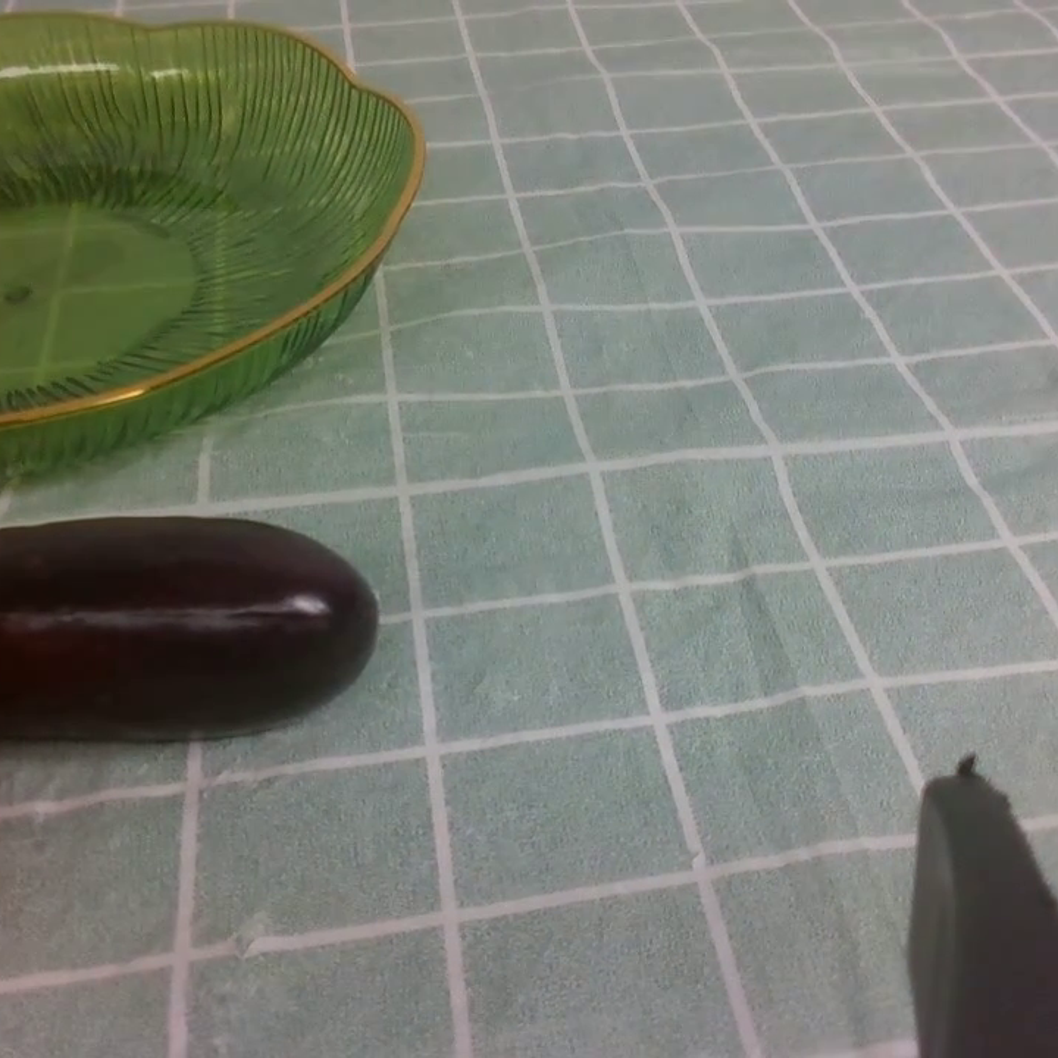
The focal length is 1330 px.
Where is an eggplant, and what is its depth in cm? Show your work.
Pixel: (125, 629)
Opposite edges: (39, 525), (39, 738)
Apparent span = 738 - 525 = 213 px
Real span ≈ 4.3 cm
Depth = focal length · real span / apparent span = 1330 · 4.3 / 213 = 26.8 cm
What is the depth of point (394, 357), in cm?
38.5
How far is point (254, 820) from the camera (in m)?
0.27
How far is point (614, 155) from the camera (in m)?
0.48
